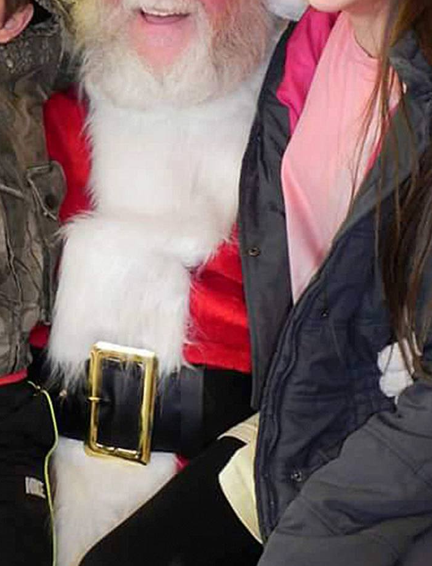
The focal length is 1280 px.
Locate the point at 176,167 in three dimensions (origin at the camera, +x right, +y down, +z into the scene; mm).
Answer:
(-51, -150, 1659)

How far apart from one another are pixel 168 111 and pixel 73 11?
8.0 inches

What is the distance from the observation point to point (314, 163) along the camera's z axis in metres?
1.49

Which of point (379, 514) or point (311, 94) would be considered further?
point (311, 94)

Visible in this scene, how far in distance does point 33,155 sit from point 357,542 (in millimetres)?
656

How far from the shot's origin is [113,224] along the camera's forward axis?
161 centimetres

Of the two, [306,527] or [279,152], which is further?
[279,152]

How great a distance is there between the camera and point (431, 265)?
128 centimetres

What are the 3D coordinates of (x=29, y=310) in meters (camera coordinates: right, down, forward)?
(-0.23, 0.03, 1.57)

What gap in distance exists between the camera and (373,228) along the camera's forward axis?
1.30 m

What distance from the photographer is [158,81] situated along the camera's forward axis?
1.68 metres

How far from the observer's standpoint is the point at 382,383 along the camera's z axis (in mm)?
1366

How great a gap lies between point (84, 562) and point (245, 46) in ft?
2.33

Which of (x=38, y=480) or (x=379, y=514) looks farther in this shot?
(x=38, y=480)

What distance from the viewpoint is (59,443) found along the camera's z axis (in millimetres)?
1644

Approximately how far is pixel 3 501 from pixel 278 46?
0.67 meters

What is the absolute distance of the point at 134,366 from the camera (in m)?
1.58

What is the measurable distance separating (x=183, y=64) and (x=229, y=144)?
124 millimetres

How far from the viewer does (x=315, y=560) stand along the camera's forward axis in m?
1.23

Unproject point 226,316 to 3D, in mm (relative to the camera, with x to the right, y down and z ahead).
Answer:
(12, 42, 1584)

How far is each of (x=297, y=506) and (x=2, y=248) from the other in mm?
512
